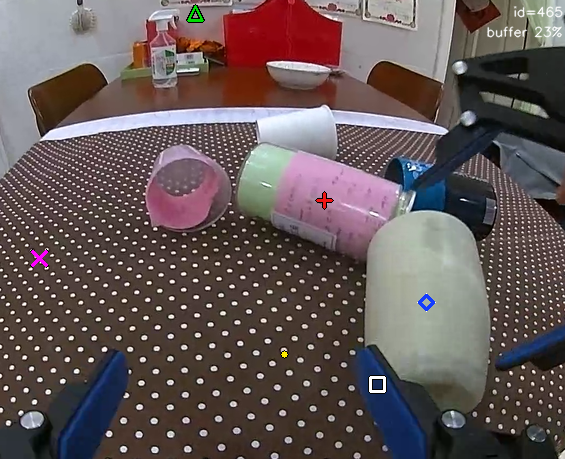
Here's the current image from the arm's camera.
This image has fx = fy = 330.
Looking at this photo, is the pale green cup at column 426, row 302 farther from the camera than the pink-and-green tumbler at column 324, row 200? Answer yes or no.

no

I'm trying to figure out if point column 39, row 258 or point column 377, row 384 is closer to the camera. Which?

point column 377, row 384

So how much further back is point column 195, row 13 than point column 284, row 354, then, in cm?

88.5cm

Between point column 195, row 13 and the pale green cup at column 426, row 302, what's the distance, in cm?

135.1cm

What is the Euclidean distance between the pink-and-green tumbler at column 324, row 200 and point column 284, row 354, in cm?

11.2cm

